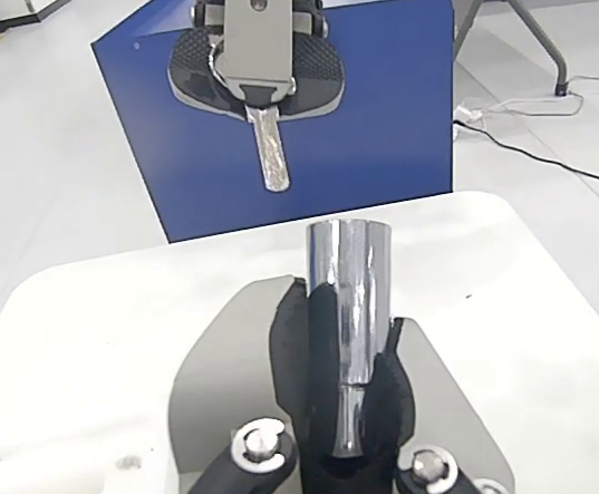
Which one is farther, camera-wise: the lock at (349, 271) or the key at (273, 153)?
Probably the key.

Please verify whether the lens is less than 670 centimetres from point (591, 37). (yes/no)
Yes.

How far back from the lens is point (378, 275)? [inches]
It's about 4.8 inches away.

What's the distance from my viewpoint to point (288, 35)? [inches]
About 6.9 inches.

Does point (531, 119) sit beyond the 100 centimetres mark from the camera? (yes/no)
Yes.

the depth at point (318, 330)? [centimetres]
Depth: 11.7 centimetres.

